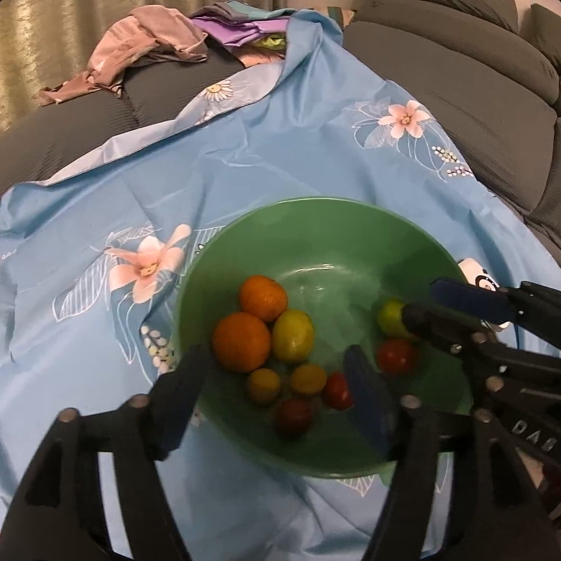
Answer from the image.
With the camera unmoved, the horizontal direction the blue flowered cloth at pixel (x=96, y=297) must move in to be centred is right.
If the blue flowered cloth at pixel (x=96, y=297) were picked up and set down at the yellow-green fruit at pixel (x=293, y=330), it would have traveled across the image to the right.
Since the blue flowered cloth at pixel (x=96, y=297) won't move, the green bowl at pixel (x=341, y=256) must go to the left in the image to meet it.
